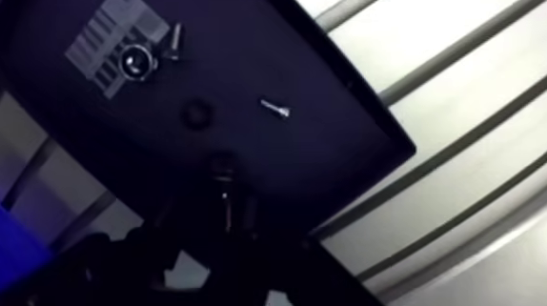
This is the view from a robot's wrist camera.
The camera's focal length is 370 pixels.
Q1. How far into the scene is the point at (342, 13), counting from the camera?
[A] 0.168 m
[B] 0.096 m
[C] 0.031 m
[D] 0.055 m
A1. A

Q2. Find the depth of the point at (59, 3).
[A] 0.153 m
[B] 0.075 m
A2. A

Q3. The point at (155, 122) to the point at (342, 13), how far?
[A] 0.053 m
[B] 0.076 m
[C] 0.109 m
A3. C

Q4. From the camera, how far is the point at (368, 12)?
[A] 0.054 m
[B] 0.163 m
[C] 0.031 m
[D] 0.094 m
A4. B

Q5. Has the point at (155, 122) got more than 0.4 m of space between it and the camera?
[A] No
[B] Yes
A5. A

